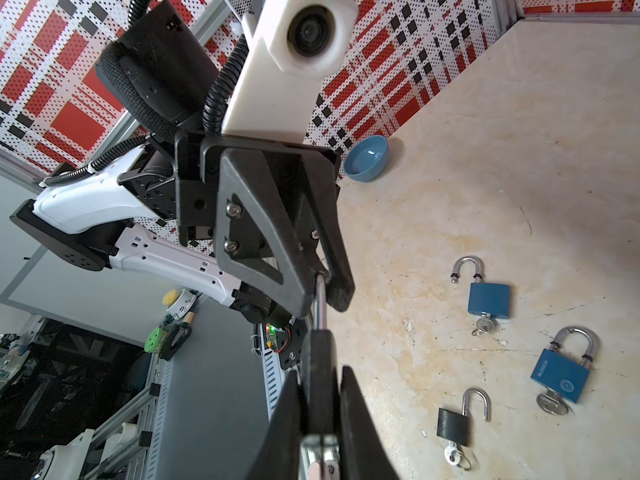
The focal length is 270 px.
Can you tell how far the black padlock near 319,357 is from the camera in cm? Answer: 8.8 cm
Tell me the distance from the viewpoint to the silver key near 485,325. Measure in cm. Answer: 34.9 cm
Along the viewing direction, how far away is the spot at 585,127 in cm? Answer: 40.2 cm
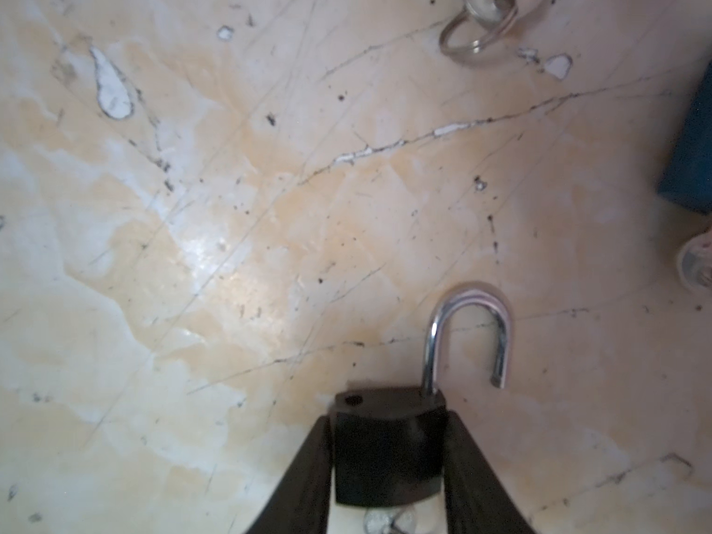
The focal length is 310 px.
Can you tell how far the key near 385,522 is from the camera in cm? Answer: 10.5 cm
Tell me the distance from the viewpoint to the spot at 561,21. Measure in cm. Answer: 7.7 cm
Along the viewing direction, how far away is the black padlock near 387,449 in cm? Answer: 8.4 cm
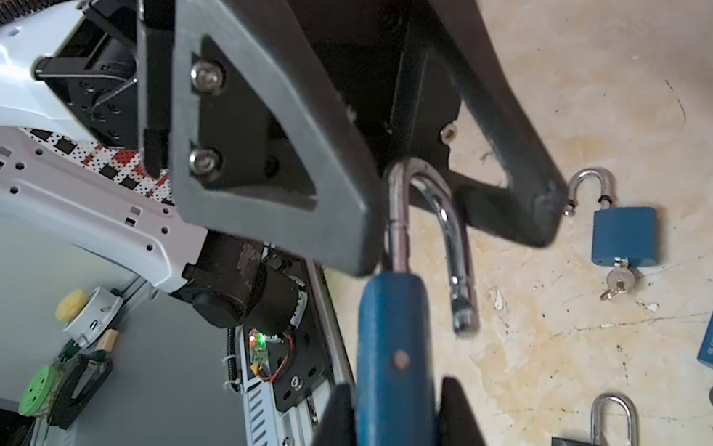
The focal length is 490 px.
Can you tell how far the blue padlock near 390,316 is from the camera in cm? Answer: 8.8 cm
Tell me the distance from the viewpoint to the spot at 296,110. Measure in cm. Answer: 9.3 cm
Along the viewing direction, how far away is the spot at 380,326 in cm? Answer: 8.7 cm
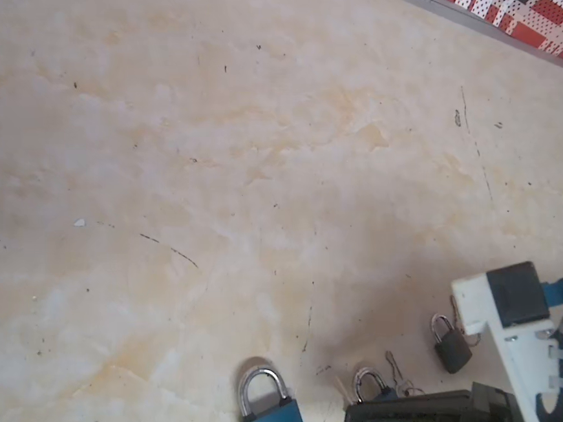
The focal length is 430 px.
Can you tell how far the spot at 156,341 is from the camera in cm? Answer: 29.9 cm
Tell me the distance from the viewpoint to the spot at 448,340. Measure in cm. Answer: 40.4 cm
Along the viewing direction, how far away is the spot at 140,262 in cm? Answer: 31.3 cm
